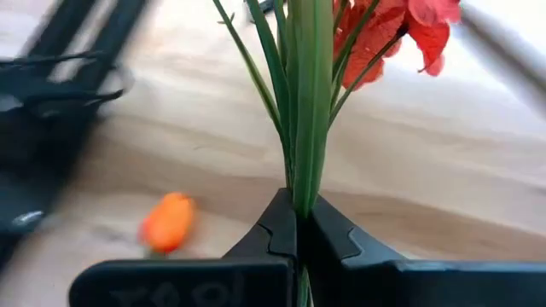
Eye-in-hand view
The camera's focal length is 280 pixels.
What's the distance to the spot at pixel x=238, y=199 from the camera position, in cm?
Roughly 23.8 cm from the viewpoint.
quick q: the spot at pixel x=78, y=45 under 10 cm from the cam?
no
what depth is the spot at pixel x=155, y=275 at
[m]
About 0.035 m.
